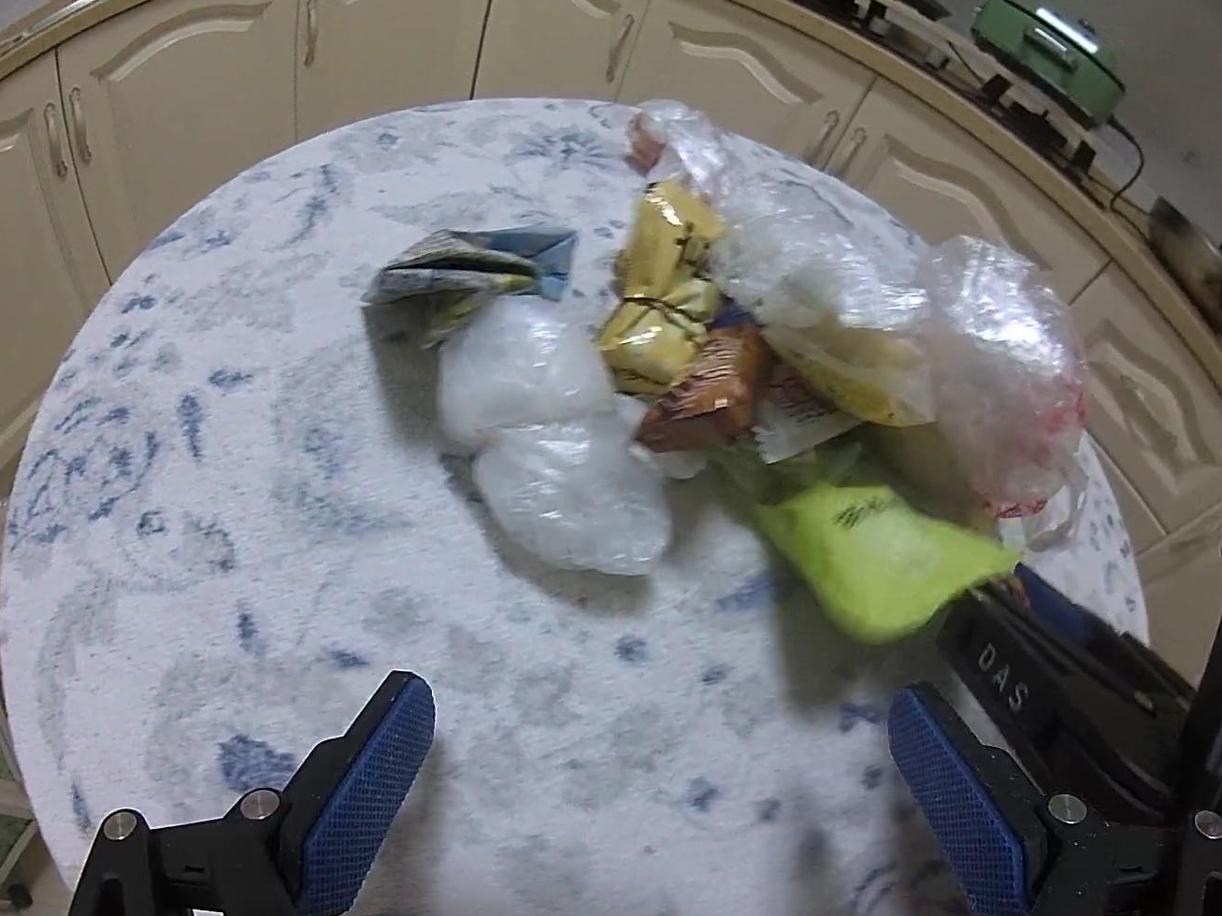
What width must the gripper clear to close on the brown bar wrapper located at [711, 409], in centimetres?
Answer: ~2.3cm
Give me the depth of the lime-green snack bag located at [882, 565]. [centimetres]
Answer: ~14.9cm
